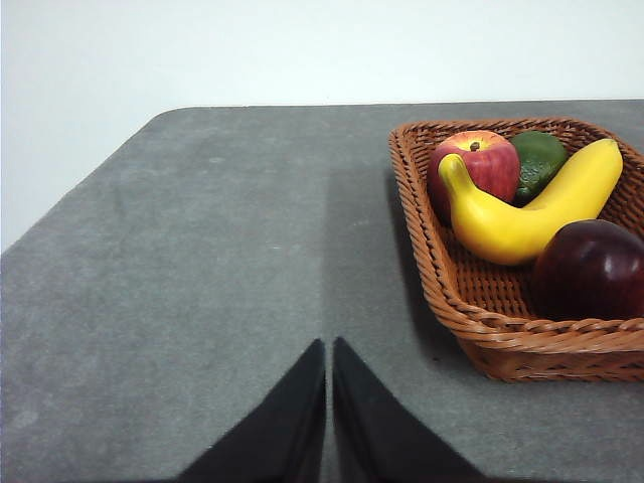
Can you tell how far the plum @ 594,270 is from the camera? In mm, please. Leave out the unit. 247
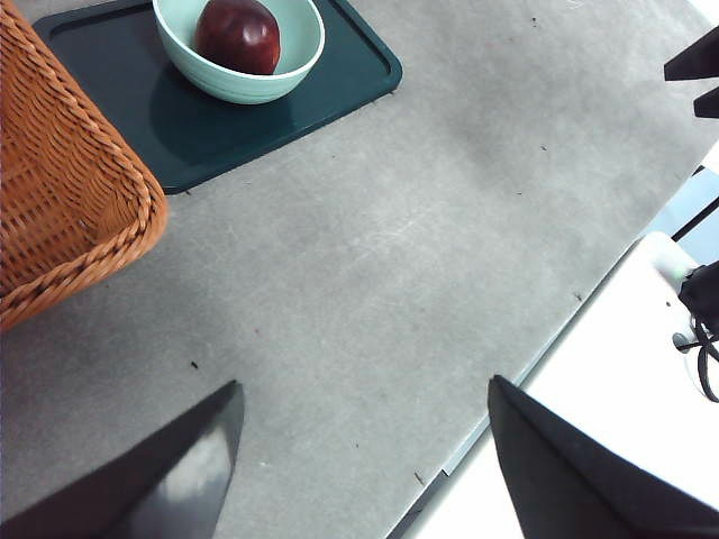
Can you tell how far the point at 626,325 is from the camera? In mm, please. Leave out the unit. 453
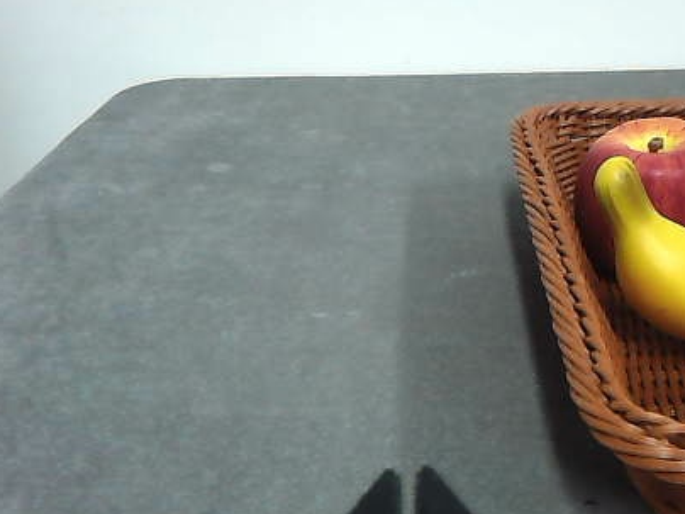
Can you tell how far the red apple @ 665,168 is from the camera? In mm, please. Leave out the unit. 327
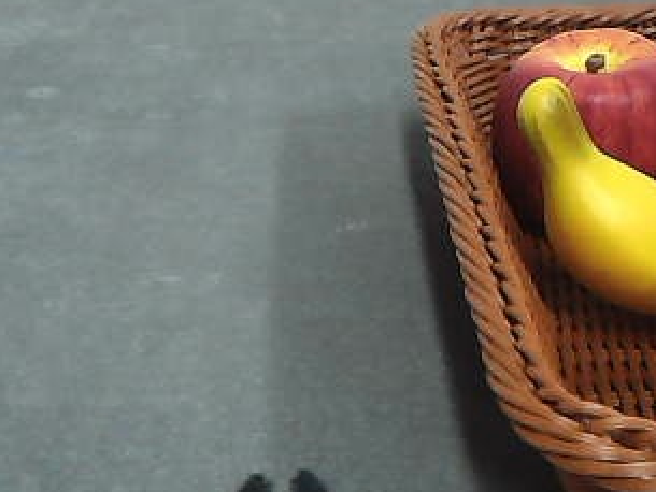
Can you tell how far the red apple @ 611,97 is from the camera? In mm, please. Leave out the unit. 340
